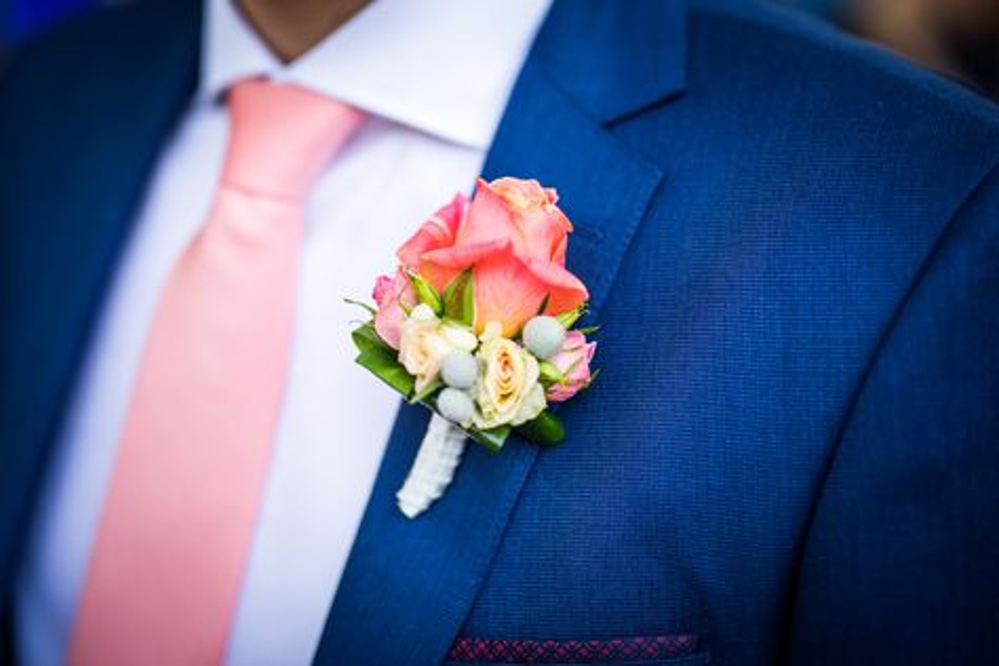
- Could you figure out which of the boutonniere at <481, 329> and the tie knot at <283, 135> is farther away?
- The tie knot.
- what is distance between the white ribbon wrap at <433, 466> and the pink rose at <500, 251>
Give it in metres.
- 0.080 metres.
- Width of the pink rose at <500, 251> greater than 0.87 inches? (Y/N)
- Y.
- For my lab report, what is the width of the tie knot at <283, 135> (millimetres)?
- 45 millimetres.
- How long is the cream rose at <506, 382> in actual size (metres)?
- 0.028 metres.
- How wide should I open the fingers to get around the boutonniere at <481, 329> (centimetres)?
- 6.7 centimetres.
